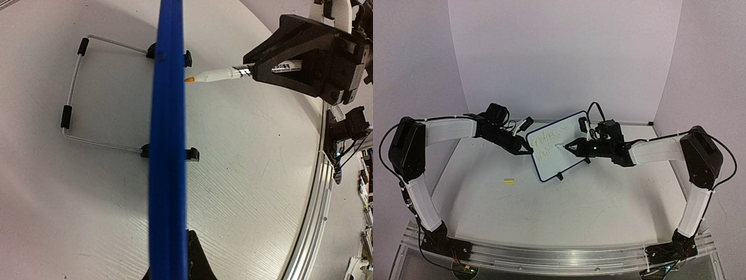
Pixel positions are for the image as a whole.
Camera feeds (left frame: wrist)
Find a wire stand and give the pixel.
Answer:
(73, 87)

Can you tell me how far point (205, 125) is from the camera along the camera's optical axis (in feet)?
0.98

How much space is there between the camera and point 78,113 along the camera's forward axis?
21.8cm

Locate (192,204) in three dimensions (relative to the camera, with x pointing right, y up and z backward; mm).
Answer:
(15, -89, -252)

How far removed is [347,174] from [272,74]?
0.68 metres

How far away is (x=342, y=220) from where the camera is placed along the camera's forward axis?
44.1 cm

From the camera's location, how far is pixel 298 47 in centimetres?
12.9

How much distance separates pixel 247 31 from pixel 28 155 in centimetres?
54.5

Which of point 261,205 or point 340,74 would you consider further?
point 261,205

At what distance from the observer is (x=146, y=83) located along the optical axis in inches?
10.79

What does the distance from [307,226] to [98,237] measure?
0.41m

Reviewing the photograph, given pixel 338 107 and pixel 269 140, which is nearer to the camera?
pixel 269 140

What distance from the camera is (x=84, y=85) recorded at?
0.757ft

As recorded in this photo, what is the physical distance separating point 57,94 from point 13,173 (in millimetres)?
110

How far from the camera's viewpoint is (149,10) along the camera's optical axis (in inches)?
12.75

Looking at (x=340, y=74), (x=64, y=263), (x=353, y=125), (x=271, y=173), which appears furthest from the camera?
(x=353, y=125)

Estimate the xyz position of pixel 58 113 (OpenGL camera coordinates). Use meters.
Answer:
(-0.147, 0.027, -0.206)

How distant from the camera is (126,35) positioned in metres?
0.28
